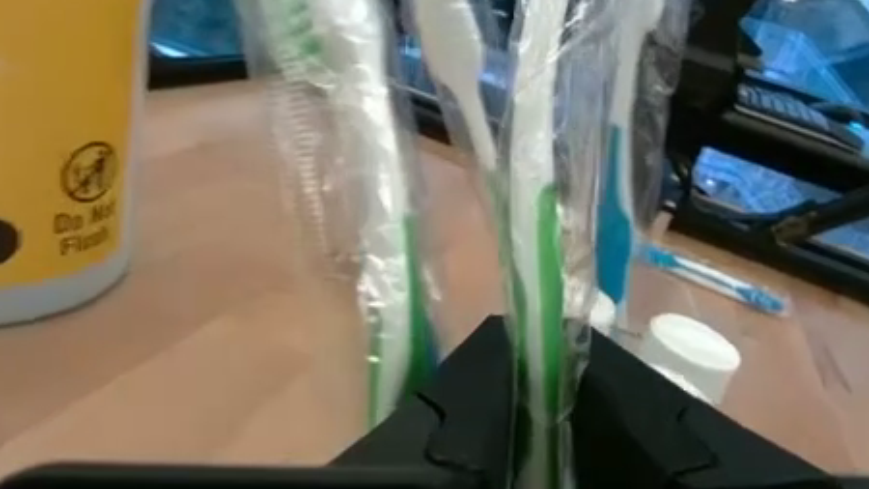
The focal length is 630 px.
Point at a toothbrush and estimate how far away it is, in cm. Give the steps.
Position in the image: (671, 263)
Edges: (644, 251), (785, 310)
Apparent size = sqrt((785 - 644)**2 + (310 - 251)**2) = 153 px
Real size ~ 10.6 cm
Distance from the camera = focal length * real size / apparent size = 630 * 10.6 / 153 = 43.6 cm
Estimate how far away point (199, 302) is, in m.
0.27
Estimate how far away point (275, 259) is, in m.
0.32
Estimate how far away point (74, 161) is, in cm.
21.5
